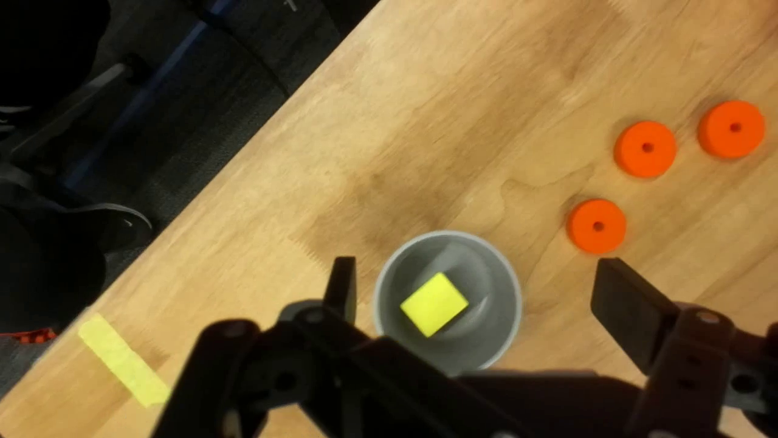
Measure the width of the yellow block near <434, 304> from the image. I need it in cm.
I'd estimate 3.6 cm.
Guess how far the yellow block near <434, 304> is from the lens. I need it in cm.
28.6 cm.
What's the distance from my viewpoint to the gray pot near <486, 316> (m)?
It's 0.299 m away.
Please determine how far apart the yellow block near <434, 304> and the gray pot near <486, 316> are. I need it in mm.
They're about 40 mm apart.
